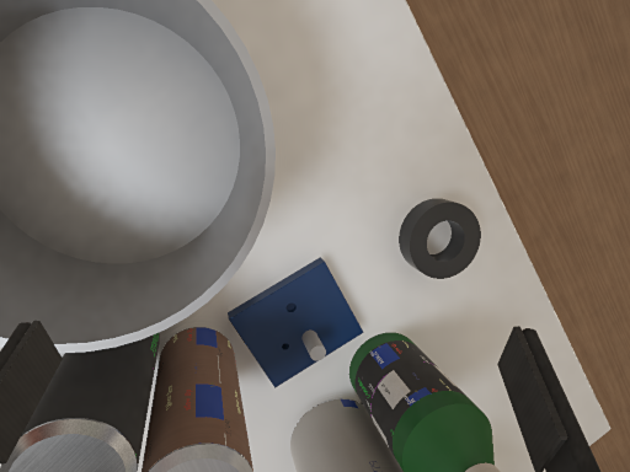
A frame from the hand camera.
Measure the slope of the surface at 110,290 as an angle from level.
Approximately 90°.

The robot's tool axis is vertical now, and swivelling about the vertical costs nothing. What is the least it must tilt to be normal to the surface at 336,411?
Approximately 90°.

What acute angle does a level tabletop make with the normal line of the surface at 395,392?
Approximately 0°.

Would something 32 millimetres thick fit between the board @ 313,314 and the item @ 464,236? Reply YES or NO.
YES.

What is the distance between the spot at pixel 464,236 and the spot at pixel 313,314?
Approximately 130 millimetres.

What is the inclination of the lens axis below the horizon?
Approximately 70°.

